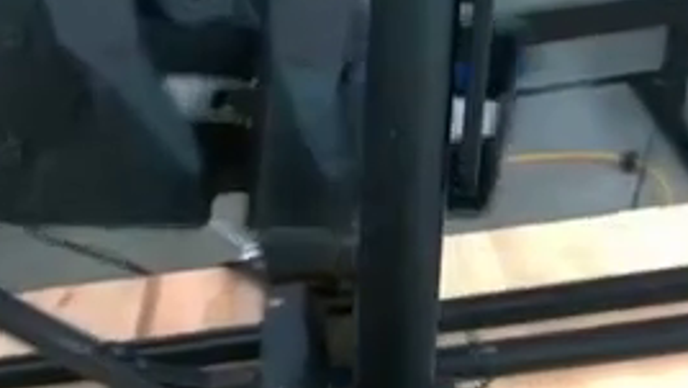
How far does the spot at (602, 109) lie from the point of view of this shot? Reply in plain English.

300.8 centimeters from the camera.

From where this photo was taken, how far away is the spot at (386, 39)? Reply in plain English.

Maybe 9.4 centimeters.

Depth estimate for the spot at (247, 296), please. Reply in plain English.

70.5 centimeters from the camera.

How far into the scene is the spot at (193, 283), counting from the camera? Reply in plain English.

Around 72.9 centimeters.

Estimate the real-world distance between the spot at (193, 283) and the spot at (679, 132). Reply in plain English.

roughly 244.0 centimeters

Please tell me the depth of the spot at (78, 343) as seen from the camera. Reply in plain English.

The depth is 55.1 centimeters.

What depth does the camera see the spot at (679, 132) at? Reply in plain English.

281.6 centimeters or so.

